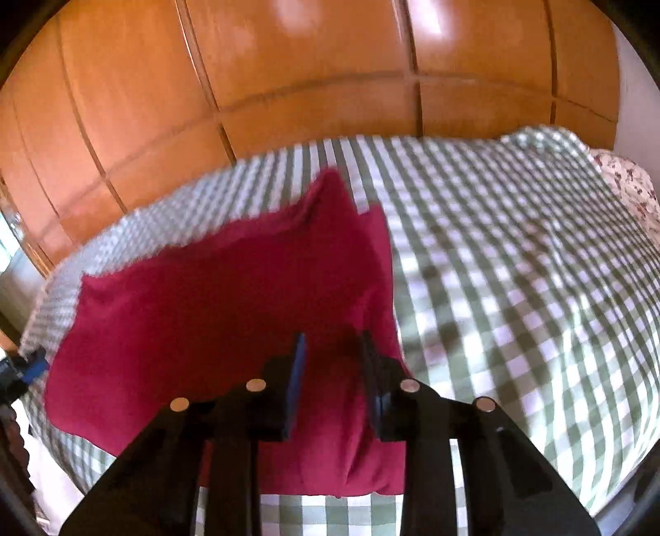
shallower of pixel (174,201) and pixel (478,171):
pixel (478,171)
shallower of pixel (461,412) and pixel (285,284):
pixel (461,412)
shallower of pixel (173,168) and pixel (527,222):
pixel (527,222)
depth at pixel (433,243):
230 mm
